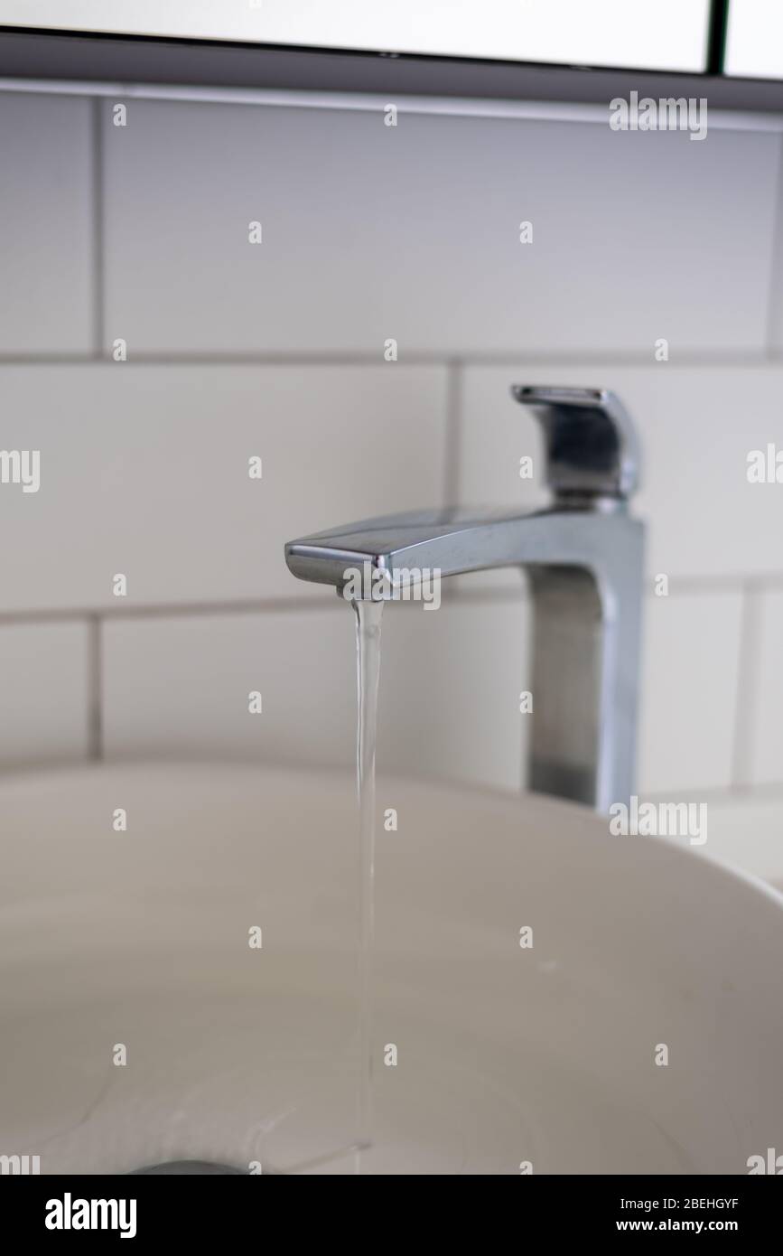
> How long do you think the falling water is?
6.7 in
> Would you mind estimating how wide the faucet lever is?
1.3 in
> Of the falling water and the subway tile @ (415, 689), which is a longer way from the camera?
the subway tile
